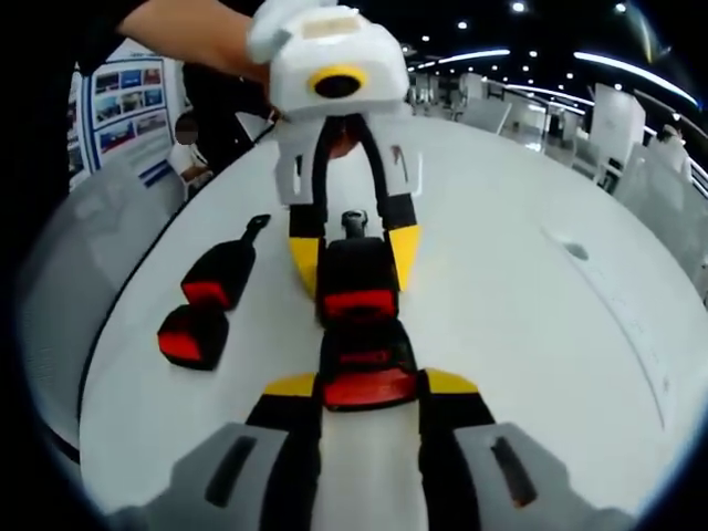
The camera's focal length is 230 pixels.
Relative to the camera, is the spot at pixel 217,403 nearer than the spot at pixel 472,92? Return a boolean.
True
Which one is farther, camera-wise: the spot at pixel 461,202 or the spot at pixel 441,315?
The spot at pixel 461,202.
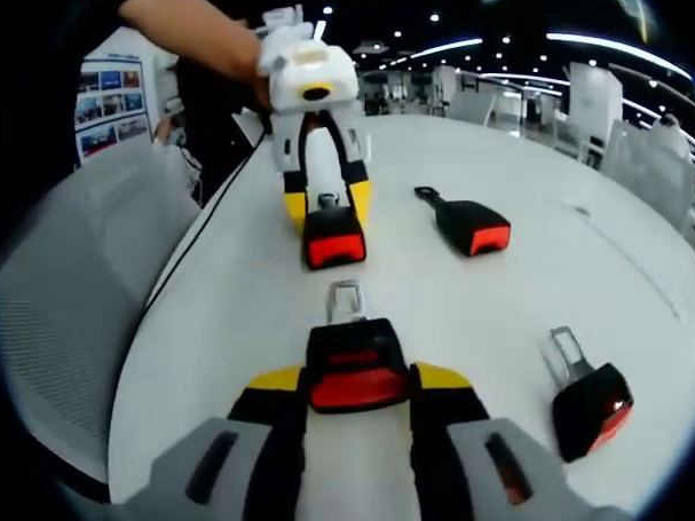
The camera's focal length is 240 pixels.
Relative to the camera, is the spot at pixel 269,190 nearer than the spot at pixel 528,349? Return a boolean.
False
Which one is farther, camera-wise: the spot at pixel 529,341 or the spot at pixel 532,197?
The spot at pixel 532,197.
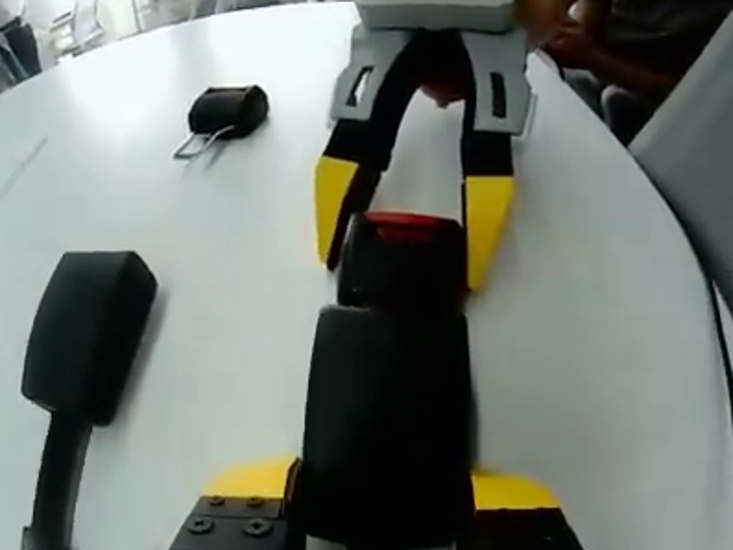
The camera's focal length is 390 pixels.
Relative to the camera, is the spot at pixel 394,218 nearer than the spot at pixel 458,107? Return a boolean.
True
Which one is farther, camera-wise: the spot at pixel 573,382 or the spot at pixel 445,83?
The spot at pixel 445,83.
